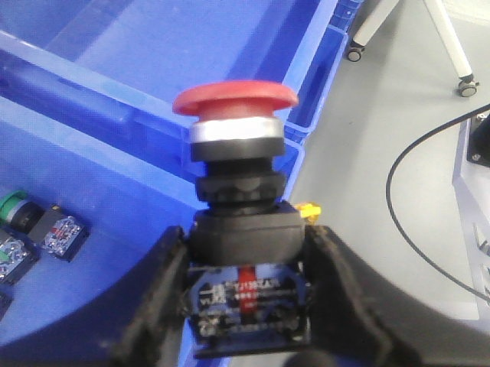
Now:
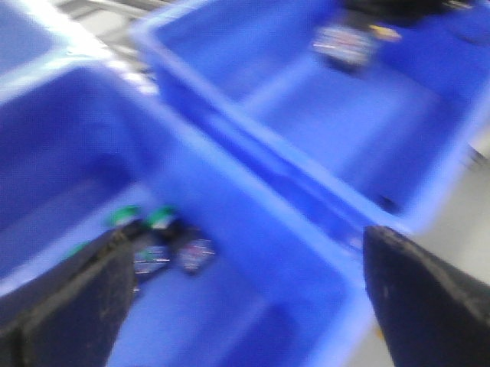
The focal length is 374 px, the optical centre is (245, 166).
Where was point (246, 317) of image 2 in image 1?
hidden
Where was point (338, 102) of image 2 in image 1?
[194, 25]
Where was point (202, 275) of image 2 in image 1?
[80, 254]
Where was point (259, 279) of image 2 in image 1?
[142, 238]
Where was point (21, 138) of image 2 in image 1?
out of view
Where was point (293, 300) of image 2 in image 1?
hidden
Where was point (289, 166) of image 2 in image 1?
[128, 108]
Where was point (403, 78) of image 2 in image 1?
out of view
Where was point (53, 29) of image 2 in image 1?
out of view
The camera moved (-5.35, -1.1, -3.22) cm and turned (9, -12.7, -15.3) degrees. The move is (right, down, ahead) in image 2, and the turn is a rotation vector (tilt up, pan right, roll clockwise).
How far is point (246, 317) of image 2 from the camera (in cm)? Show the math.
Match in image 1: hidden, so can't triangulate
Estimated depth ≈ 38.6 cm
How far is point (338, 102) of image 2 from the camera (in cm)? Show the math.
Match in image 1: (194, 25)
Lens distortion: small
Without the rotation = (194, 25) rotated by (-9, 12.7, 15.3) degrees = (307, 91)
Shift in x = 307 − 338 = -31 px
Pixels from centre = 307 − 245 = 62 px
Depth = (focal length × move right − pixels from centre × move ahead) ÷ shift = (374 × (-5.35) − 62 × (-3.22)) ÷ (-31) = (-2000.9 − (-199.64)) ÷ (-31) = -1801.26 ÷ (-31) = 58.1 cm
